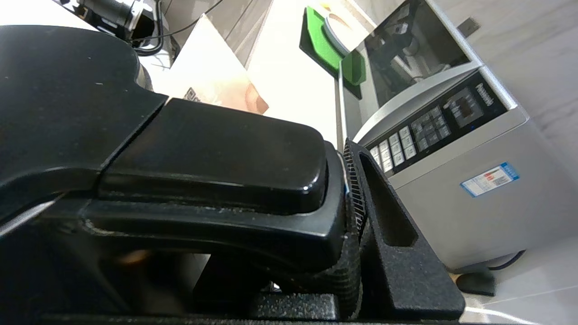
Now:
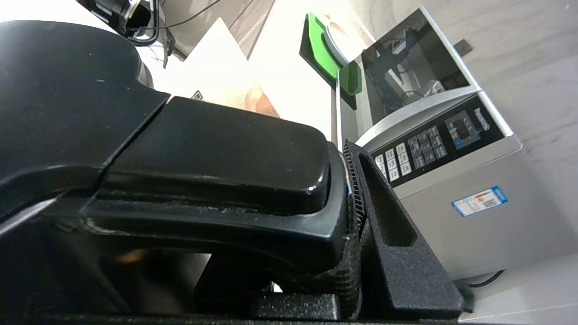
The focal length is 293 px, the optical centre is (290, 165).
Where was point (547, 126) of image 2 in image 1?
[563, 98]
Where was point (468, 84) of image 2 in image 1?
[468, 60]
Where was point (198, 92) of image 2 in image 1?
[190, 89]
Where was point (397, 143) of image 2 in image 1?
[400, 127]
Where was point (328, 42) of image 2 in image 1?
[328, 33]
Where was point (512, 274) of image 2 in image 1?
[533, 254]
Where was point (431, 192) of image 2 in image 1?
[438, 173]
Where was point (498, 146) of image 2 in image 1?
[503, 121]
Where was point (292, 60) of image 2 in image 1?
[293, 55]
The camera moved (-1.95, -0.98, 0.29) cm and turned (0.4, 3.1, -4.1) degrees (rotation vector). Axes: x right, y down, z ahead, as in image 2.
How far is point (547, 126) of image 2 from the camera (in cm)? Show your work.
Match in image 1: (563, 98)
Lens distortion: small
With the camera's turn undone = (563, 98) rotated by (-0.4, -3.1, 4.1) degrees = (538, 121)
Parallax in x = 538 - 547 = -9 px, too small to triangulate
Depth ~ 70.8 cm
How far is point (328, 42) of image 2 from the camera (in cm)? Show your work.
Match in image 1: (328, 33)
Lens distortion: small
With the camera's turn undone = (328, 33) rotated by (-0.4, -3.1, 4.1) degrees = (321, 39)
Parallax in x = 321 - 328 = -7 px, too small to triangulate
Depth ~ 91.4 cm
